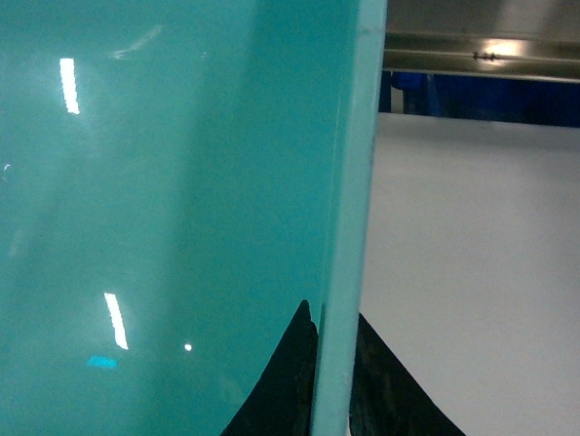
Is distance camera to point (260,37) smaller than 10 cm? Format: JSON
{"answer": false}

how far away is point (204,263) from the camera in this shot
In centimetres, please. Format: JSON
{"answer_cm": 16.3}

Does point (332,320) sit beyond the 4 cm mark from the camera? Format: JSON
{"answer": true}

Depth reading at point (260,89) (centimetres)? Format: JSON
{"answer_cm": 16.9}

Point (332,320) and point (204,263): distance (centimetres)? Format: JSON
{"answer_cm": 10.1}

